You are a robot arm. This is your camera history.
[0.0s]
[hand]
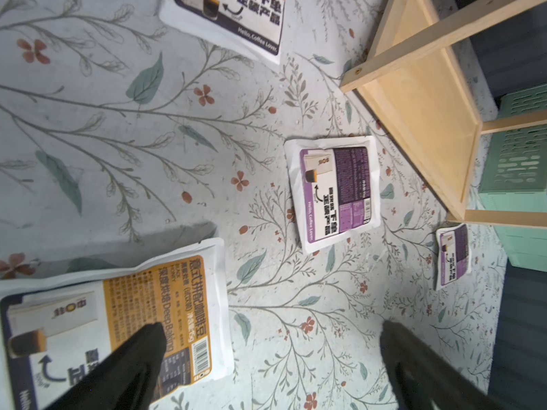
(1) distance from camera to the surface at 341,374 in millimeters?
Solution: It's 252 mm away.
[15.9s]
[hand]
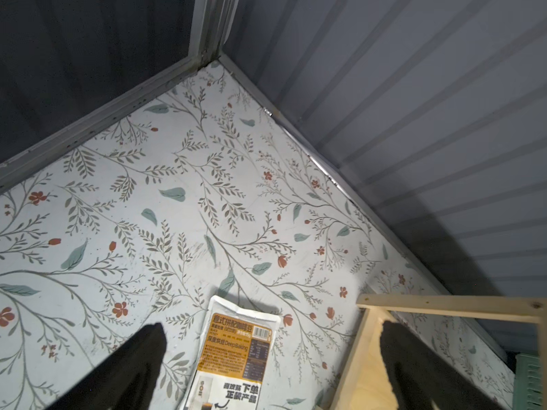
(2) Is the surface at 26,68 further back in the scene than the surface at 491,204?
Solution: no
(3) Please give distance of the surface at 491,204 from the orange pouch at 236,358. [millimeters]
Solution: Roughly 417 mm.
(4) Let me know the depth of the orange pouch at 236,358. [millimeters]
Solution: It's about 263 mm away.
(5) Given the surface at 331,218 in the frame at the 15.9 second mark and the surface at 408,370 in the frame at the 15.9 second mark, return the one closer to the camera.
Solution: It looks like the surface at 408,370 in the frame at the 15.9 second mark is nearer.
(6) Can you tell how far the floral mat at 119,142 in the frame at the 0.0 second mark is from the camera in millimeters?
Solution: It's about 135 mm away.
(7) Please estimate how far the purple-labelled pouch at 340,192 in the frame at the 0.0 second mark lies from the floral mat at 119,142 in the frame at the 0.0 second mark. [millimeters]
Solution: Approximately 182 mm.
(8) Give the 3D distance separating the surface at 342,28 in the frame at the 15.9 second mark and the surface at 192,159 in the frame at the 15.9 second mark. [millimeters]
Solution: Straight line: 259 mm.
